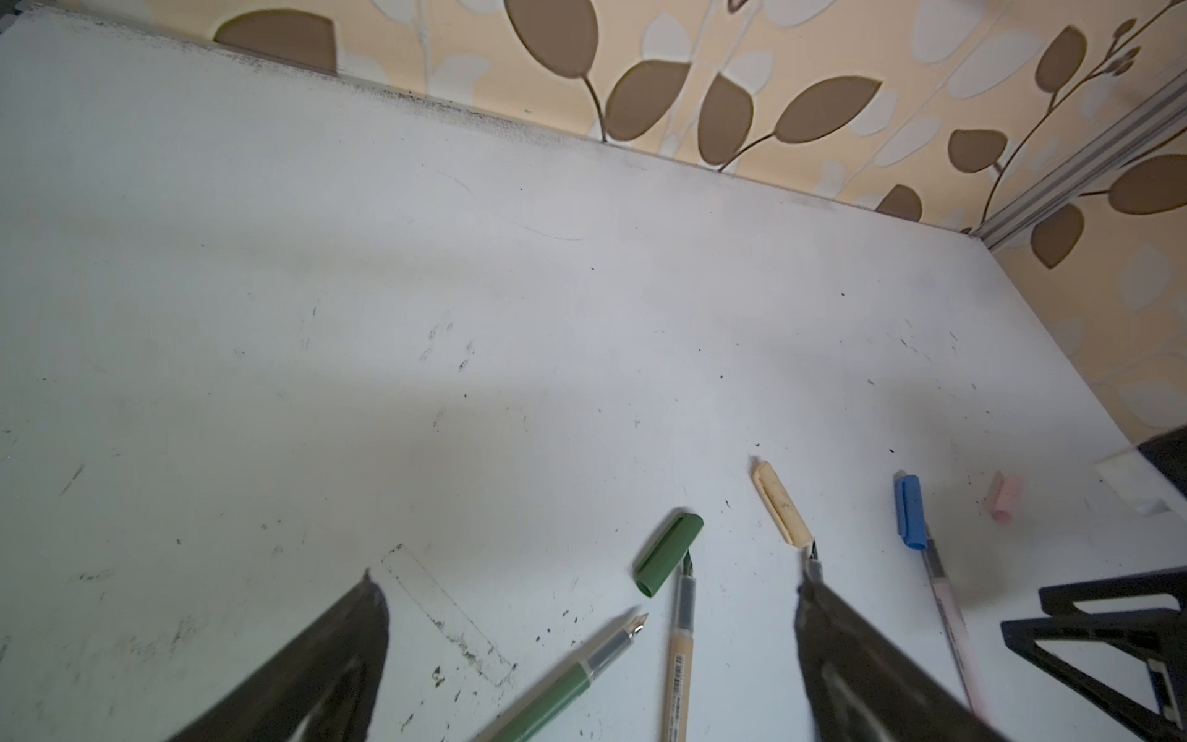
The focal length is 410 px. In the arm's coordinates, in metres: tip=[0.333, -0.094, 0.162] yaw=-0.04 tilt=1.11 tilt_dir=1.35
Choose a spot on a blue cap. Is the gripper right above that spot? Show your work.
Blue cap: pixel (909, 496)
Where the gripper would land: (493, 649)
Offset right in the picture ≈ 0.319 m
Offset up in the picture ≈ 0.098 m
Picture right, in the arm's axes = (cos(yaw), sin(yaw)) = (cos(-0.04), sin(-0.04)) = (0.999, -0.040)
Picture up, in the arm's axes = (-sin(yaw), cos(yaw)) = (0.040, 0.999)
Move = offset right · picture right + offset up · picture up = 0.319 · (0.999, -0.040) + 0.098 · (0.040, 0.999) = (0.323, 0.085) m
New position = tip + move = (0.333, -0.094) + (0.323, 0.085) = (0.656, -0.009) m
Length of the move = √(0.323² + 0.085²) = 0.334 m
Lined up (within 0.02 m)? 0.334 ≥ 0.02, so no
